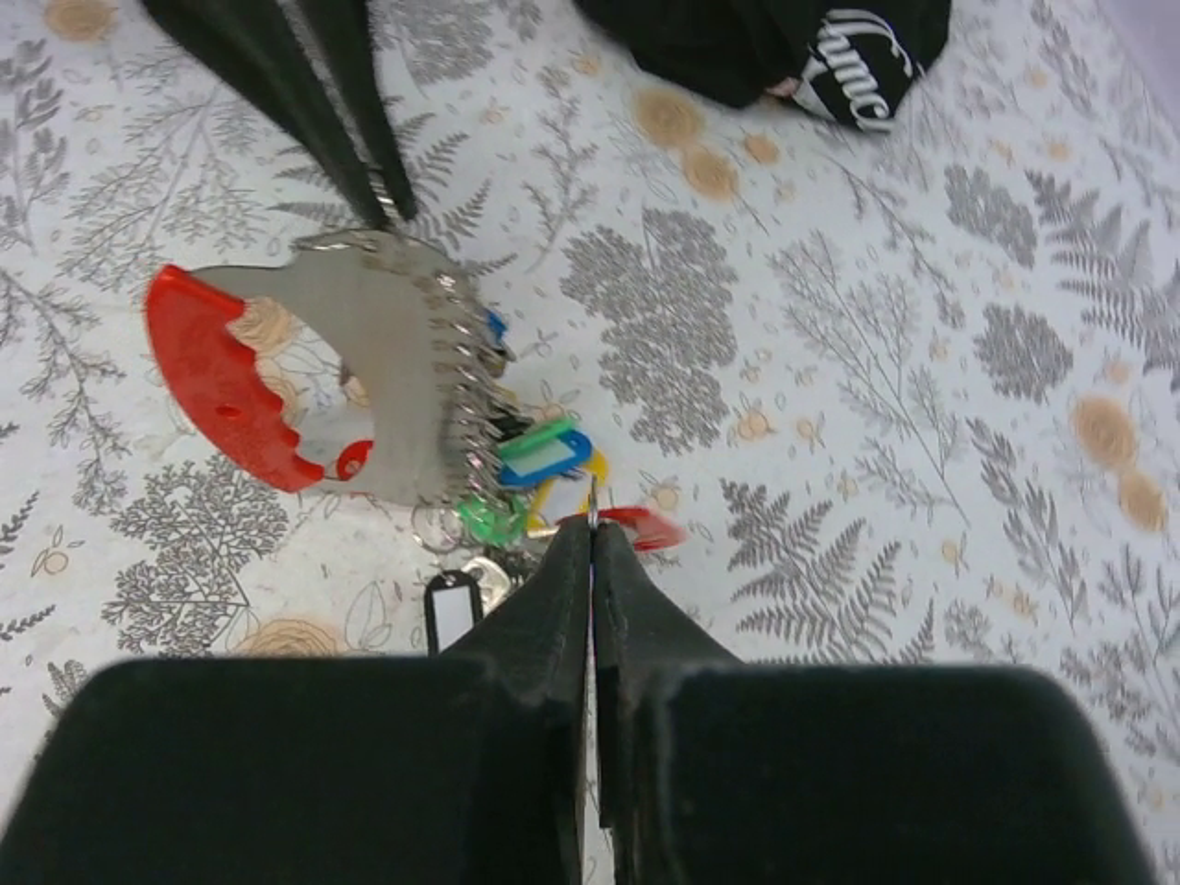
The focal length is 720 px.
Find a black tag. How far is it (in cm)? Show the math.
Pixel: (452, 590)
Edge pixels: (425, 613), (481, 608)
Span in pixels = sqrt((481 - 425)**2 + (613 - 608)**2) = 56 px
Real span ~ 2.2 cm
Distance = focal length * real span / span in pixels = 720 * 2.2 / 56 = 28.3 cm
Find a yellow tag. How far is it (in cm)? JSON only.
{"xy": [596, 469], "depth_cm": 30.8}
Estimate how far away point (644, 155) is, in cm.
37.4
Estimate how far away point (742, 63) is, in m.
0.370
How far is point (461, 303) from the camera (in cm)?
18.2
